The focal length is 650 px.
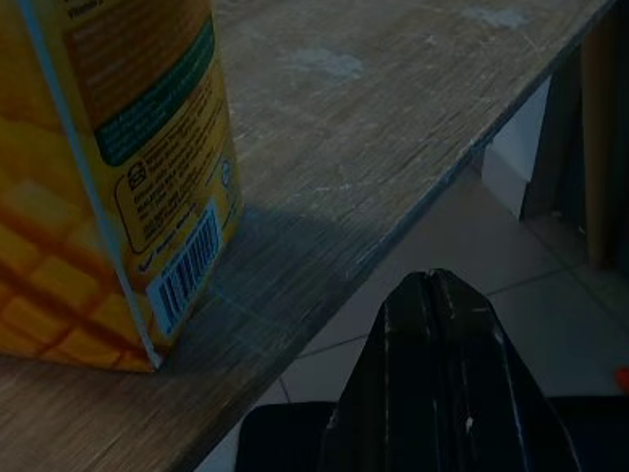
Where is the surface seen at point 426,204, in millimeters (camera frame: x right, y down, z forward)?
(39, -11, 218)

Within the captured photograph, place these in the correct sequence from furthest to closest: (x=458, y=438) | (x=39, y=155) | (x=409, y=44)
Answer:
(x=409, y=44) → (x=39, y=155) → (x=458, y=438)

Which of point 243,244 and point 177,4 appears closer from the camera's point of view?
point 177,4

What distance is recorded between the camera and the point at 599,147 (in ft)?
3.17

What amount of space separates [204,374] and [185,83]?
0.07m

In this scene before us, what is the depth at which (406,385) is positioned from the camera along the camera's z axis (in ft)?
0.25

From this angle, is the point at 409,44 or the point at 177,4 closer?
the point at 177,4

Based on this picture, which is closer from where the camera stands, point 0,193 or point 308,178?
point 0,193

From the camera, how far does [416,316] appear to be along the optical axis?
89mm

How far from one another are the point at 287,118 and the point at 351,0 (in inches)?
4.83

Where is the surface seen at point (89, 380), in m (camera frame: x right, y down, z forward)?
(-0.055, 0.036, 0.164)

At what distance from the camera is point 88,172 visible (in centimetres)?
12.2

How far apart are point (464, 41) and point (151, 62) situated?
8.42 inches

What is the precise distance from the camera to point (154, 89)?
13.1 cm

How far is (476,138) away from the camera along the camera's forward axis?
0.794ft

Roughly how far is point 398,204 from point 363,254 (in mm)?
28

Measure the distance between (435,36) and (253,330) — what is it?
0.20 meters

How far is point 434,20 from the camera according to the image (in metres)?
0.32

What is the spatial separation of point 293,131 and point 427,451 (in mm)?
193

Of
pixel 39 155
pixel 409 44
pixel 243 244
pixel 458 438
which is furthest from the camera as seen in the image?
pixel 409 44

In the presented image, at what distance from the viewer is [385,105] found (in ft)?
0.85

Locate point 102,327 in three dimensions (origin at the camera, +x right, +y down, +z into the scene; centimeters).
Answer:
(-4.8, 2.1, 15.1)

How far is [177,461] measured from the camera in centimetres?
14.7
